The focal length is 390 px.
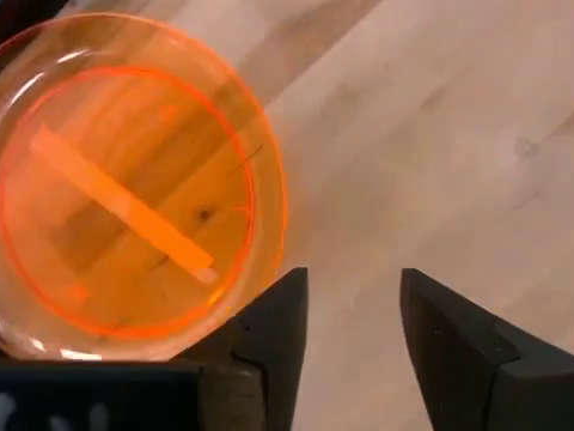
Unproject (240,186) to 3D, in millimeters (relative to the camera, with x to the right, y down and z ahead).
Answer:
(-20, -13, 178)

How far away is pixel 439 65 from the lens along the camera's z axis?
0.160 metres

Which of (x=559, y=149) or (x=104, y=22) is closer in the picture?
(x=559, y=149)

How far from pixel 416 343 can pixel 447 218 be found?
0.089 metres

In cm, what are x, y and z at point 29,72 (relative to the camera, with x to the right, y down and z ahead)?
(-11.9, -6.7, 19.2)

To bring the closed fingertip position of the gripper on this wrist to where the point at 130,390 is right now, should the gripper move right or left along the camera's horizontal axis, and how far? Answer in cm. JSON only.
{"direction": "left", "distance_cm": 3.5}

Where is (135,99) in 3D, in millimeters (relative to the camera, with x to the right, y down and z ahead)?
(-69, -53, 185)

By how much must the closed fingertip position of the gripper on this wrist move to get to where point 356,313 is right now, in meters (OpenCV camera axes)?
(0.011, 0.024, 0.063)

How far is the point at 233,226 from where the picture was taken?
180 millimetres

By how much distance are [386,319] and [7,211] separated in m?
0.186

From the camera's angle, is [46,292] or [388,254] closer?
[388,254]

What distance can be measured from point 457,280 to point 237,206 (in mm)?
103

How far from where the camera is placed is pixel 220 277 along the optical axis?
0.596 feet

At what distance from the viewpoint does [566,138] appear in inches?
5.97

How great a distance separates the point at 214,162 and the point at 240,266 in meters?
0.049

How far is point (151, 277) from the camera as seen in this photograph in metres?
0.188

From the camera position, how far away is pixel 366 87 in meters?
0.166

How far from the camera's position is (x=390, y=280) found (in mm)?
168

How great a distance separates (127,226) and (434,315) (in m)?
0.154

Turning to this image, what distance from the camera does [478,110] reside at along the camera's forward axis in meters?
0.158

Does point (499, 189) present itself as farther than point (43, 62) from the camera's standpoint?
No

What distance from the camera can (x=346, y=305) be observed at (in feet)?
0.564

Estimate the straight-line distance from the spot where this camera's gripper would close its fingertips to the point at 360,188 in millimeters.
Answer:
69

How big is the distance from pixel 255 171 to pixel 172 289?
67 mm

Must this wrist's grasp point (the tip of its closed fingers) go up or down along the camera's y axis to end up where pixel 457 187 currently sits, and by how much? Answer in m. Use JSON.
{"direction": "up", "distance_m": 0.032}
